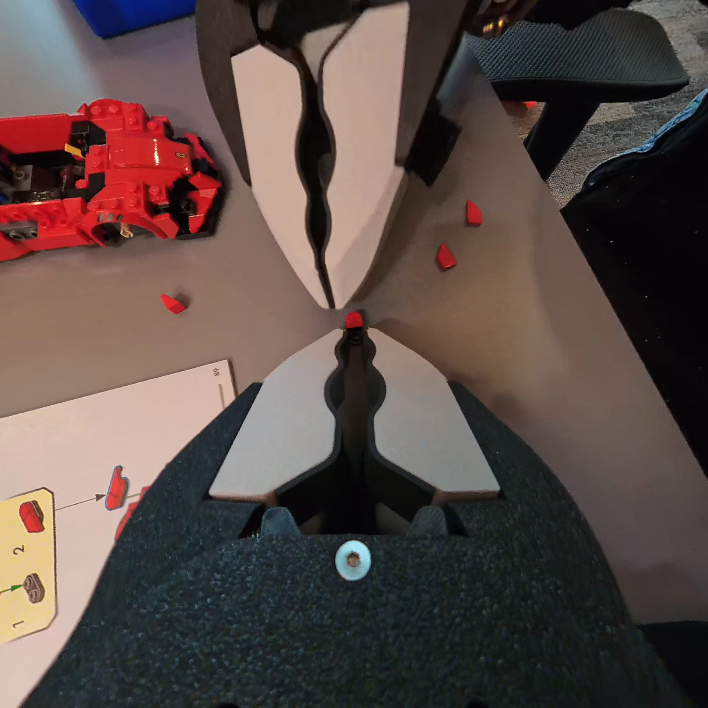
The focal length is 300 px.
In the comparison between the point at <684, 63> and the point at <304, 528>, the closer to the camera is the point at <304, 528>.
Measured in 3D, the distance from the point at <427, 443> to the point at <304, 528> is 8.1 centimetres.
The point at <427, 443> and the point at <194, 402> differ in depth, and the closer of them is the point at <427, 443>.
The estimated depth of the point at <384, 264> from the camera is 16.0 centimetres.
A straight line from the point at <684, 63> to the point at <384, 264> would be 201.8 centimetres long.
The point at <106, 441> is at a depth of 12.9 centimetres.
